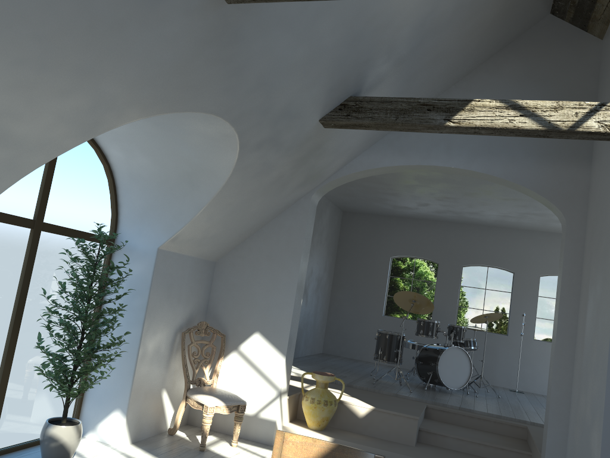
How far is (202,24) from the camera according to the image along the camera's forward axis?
9.67 feet

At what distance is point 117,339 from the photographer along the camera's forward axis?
4.49 metres

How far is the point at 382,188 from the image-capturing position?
836 centimetres

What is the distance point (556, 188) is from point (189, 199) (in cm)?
349

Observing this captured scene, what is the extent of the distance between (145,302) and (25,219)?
1289 millimetres

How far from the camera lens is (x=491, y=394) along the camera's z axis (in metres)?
8.37

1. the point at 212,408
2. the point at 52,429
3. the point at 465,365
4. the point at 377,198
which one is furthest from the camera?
the point at 377,198

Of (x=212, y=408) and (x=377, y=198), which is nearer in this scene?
(x=212, y=408)

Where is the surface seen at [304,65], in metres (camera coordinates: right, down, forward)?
(-0.01, -1.17, 3.80)

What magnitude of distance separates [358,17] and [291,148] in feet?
4.58

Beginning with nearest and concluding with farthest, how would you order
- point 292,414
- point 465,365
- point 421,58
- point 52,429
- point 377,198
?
point 52,429
point 421,58
point 292,414
point 465,365
point 377,198

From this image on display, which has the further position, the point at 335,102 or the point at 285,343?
the point at 285,343

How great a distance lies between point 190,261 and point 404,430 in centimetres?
298

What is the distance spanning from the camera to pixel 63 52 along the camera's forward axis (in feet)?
8.52

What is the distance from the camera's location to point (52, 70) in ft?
8.70

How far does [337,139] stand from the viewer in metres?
5.13

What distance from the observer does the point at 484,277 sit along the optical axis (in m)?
10.1

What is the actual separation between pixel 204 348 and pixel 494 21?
4.32 metres

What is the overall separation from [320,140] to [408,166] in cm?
119

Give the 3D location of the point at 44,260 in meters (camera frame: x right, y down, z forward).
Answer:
(-2.16, 0.26, 4.37)

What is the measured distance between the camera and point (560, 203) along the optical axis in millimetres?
5056

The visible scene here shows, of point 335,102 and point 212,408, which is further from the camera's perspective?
point 212,408

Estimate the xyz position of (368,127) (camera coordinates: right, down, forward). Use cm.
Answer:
(55, -88, 457)
